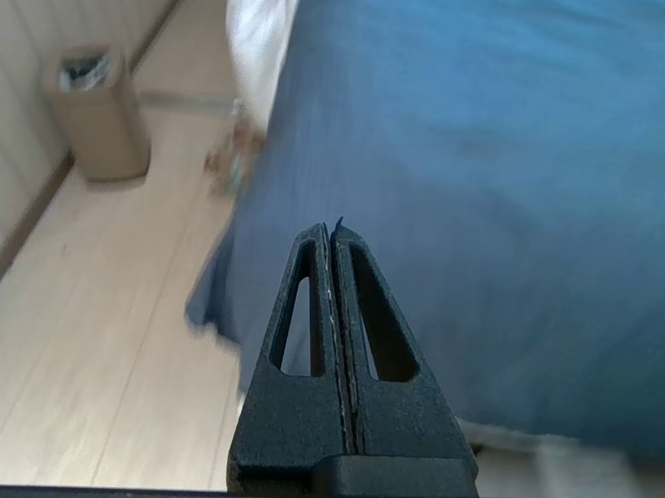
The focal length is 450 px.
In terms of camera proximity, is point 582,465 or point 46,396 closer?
point 582,465

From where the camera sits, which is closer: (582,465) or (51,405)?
(582,465)

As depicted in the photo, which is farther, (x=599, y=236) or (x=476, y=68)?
(x=476, y=68)

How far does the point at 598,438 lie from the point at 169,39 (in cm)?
175.0

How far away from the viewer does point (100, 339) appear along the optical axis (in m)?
0.938

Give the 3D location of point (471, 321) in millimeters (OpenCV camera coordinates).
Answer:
(116, 61, 396)

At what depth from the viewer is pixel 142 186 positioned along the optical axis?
3.938 ft

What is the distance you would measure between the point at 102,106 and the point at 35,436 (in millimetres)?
729

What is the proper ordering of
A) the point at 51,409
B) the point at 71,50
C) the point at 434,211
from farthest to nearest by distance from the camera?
the point at 71,50, the point at 51,409, the point at 434,211

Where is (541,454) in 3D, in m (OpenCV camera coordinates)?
(0.262, 0.261, 0.593)

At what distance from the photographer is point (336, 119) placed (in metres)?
0.433

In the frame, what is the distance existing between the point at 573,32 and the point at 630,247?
0.327 m

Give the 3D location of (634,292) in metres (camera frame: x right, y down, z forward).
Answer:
(0.236, 0.035, 0.379)

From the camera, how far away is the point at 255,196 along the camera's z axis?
397mm

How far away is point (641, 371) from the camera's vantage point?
41.0 centimetres

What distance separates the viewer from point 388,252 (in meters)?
0.378

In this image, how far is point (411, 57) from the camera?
1.676 ft

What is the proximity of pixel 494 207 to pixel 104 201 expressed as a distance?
107.8cm

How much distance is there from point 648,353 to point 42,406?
3.213ft

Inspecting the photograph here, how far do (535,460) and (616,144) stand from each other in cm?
39.3

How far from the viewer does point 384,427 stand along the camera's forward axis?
7.5cm

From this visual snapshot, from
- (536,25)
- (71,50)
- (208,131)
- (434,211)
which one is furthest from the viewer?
(208,131)

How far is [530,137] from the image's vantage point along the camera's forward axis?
17.39 inches
